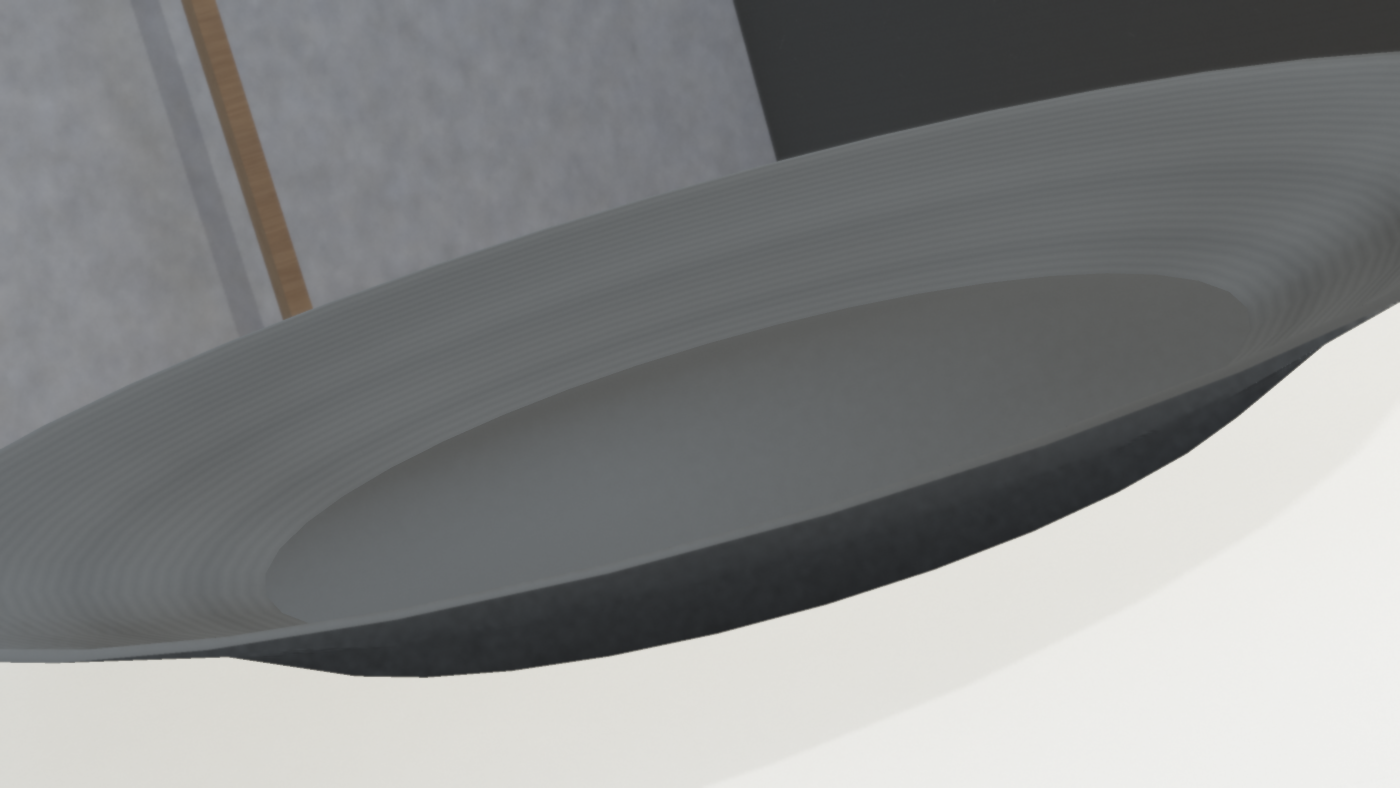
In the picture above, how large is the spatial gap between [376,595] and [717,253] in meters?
0.126

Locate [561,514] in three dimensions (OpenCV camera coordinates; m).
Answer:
(-0.017, 0.015, 0.317)

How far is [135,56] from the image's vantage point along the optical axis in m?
3.643

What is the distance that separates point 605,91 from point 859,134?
1.570 ft

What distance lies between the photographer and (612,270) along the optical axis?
417mm

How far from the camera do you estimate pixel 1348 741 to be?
199 mm

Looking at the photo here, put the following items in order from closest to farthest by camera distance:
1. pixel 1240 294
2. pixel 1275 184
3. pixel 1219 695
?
pixel 1219 695, pixel 1240 294, pixel 1275 184

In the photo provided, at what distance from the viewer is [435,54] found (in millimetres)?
4075

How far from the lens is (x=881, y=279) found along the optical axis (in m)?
0.394

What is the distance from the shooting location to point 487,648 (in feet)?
0.862

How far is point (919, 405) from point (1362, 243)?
0.057 m

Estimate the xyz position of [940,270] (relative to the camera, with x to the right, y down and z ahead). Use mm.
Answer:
(36, -18, 389)

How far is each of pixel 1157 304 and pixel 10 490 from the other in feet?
0.507

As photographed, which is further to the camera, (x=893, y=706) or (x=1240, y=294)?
(x=1240, y=294)

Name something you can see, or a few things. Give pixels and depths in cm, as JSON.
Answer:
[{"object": "plate", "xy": [720, 390], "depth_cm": 36.0}]

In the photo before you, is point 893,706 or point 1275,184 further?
point 1275,184

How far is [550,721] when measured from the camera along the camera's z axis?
256 millimetres

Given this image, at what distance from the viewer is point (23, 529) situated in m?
0.339
